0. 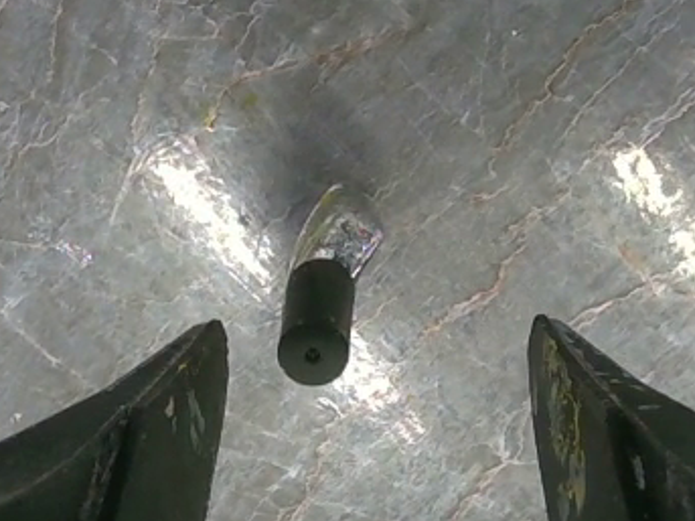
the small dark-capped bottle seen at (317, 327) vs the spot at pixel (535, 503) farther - the spot at pixel (535, 503)
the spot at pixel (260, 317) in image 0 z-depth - 9 inches
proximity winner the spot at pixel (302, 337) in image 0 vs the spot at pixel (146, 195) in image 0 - the spot at pixel (302, 337) in image 0
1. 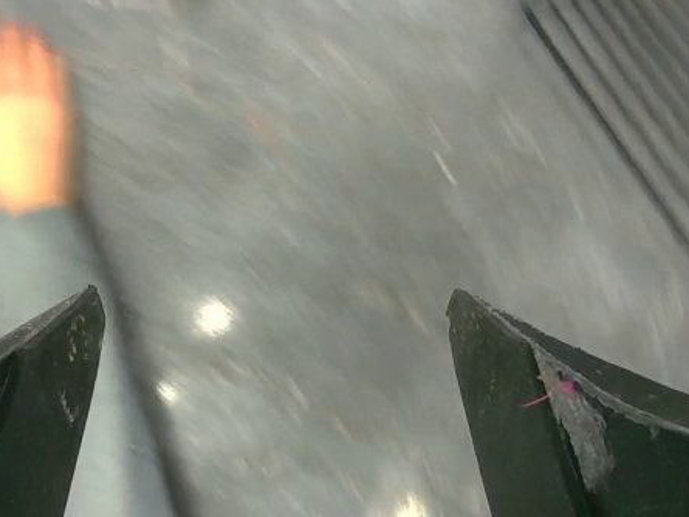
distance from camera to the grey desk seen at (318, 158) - 17 inches
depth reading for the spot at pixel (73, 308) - 5 inches
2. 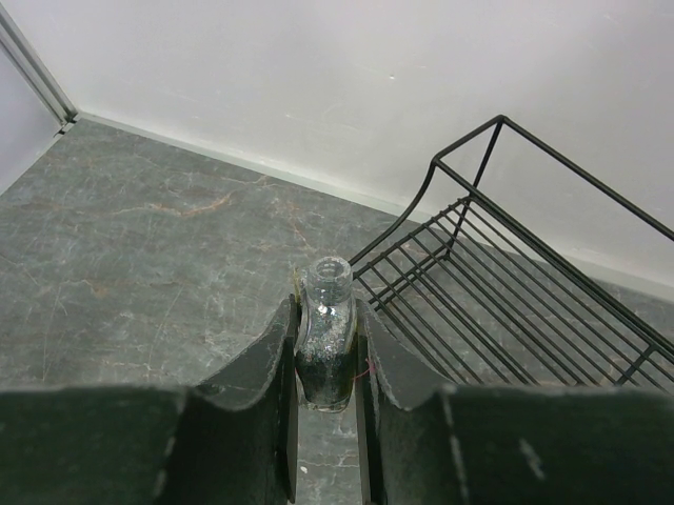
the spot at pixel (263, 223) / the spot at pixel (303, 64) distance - 9 inches
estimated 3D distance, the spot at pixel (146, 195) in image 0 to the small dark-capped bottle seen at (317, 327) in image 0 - 3 inches
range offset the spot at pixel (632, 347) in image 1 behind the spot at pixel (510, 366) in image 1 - 11 inches
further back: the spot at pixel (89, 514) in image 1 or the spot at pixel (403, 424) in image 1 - the spot at pixel (403, 424) in image 1
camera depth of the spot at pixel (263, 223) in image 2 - 24 inches
